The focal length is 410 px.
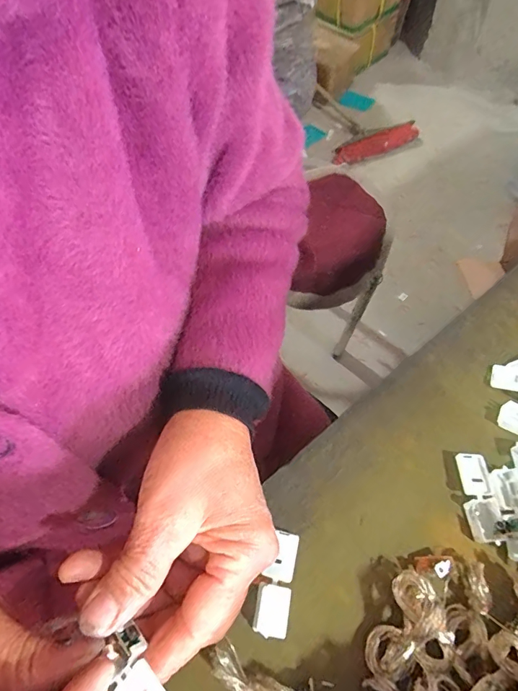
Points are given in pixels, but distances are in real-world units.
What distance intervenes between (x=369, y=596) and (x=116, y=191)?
0.261 m

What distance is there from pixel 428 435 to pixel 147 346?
0.207m

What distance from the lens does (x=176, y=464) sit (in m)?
0.199

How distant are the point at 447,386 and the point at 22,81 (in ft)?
1.017

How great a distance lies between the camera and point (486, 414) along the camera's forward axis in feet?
1.003

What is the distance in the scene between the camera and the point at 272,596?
240mm

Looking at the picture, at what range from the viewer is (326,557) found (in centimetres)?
25.8

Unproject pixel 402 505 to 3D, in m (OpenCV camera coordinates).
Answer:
(0.096, 0.107, 0.276)

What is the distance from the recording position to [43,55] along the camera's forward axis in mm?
135

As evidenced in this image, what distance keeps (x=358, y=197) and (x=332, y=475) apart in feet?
1.894

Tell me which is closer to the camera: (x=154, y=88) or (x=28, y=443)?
(x=154, y=88)

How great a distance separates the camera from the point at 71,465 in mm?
237

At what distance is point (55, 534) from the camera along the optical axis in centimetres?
29.9

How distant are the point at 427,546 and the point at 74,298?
25.6cm

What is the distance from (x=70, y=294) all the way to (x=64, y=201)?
0.145ft

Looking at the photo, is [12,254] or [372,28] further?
[372,28]

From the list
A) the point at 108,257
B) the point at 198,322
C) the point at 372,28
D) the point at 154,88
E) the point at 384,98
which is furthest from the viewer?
the point at 384,98

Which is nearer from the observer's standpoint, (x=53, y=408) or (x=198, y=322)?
(x=53, y=408)

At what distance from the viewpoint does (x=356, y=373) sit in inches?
42.88

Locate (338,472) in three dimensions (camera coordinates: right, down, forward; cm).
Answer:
(5.5, 8.8, 28.5)

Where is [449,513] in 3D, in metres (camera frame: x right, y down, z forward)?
(0.127, 0.112, 0.274)

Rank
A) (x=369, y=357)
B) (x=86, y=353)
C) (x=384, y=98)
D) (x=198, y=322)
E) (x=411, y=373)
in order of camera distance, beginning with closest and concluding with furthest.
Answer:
(x=86, y=353)
(x=198, y=322)
(x=411, y=373)
(x=369, y=357)
(x=384, y=98)

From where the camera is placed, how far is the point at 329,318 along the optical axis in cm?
115.5
